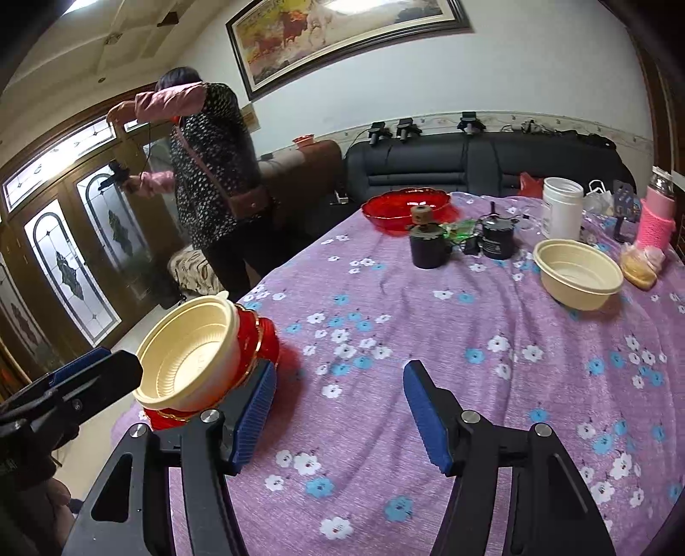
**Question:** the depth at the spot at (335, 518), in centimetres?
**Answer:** 15.3

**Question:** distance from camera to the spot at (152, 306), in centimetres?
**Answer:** 246.7

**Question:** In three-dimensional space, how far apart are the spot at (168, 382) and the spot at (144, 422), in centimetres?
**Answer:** 11.1

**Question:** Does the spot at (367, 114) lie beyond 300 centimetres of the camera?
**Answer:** No.

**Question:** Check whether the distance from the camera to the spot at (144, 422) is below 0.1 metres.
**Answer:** No.

